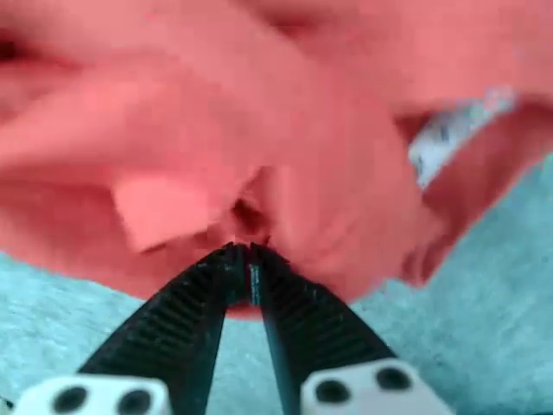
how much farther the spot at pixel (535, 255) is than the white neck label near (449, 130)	2.2cm
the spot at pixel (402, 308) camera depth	15.1cm
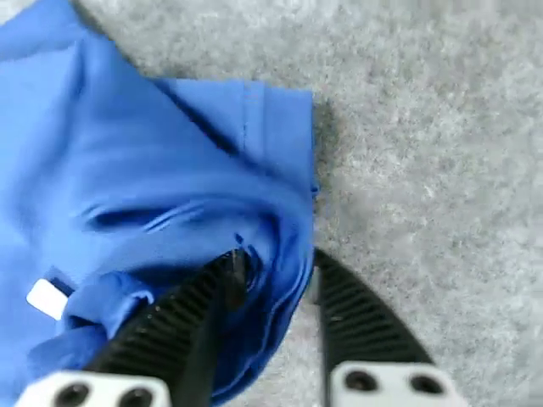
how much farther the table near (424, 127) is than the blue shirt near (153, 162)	2.6cm
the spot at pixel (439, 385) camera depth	7.3cm
